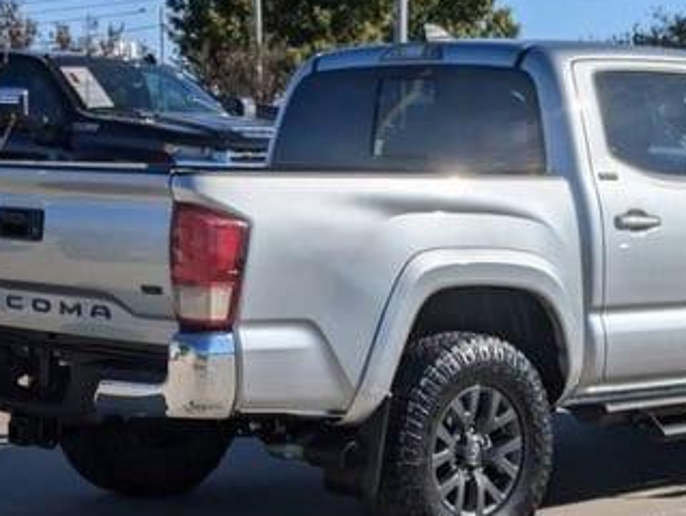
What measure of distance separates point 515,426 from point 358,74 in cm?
197

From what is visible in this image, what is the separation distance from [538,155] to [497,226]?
0.60 m

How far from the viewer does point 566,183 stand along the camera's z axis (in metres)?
6.51

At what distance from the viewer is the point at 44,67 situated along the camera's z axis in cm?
1443

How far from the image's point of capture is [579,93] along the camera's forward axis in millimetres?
6714

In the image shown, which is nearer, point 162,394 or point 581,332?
point 162,394

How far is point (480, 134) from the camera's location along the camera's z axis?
694cm

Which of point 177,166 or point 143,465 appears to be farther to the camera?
point 143,465

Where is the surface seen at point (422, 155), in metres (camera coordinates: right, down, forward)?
(0.34, -0.44, 7.14)

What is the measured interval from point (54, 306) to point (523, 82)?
7.01 feet

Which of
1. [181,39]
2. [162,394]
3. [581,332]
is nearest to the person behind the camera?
[162,394]

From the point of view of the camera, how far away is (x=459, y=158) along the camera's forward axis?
6979 millimetres

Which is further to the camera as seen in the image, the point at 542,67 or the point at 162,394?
the point at 542,67

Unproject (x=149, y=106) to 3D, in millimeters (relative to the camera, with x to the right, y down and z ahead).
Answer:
(-1658, -1302, 14481)

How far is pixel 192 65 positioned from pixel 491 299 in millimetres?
32085

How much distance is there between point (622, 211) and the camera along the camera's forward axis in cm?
660

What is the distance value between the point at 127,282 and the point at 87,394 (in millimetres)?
468

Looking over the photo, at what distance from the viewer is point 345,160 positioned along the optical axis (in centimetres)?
748

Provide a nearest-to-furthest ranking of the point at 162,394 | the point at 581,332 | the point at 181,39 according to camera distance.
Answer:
the point at 162,394, the point at 581,332, the point at 181,39

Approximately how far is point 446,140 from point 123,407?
6.92 ft

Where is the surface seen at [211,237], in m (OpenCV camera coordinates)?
(-0.42, -0.07, 5.45)

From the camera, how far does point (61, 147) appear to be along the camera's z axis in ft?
46.1

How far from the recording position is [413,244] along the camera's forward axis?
593 cm
